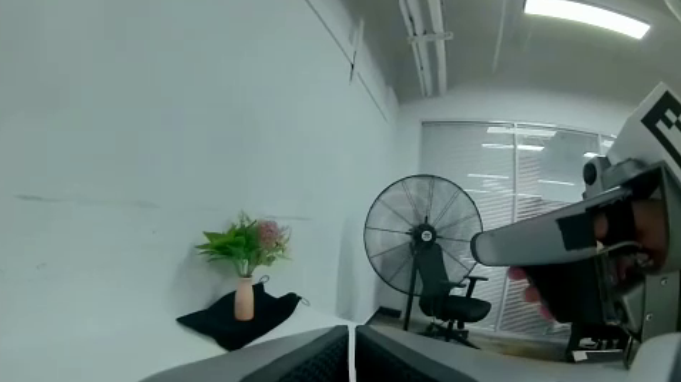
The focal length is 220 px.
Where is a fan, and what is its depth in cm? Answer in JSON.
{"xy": [420, 211], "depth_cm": 132.3}
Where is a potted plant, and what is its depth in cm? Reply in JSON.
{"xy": [252, 244], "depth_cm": 57.1}
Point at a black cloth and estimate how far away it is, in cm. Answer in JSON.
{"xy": [215, 322], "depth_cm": 48.1}
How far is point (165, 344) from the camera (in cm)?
36.3
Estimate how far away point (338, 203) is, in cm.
128.2
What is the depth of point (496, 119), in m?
1.95
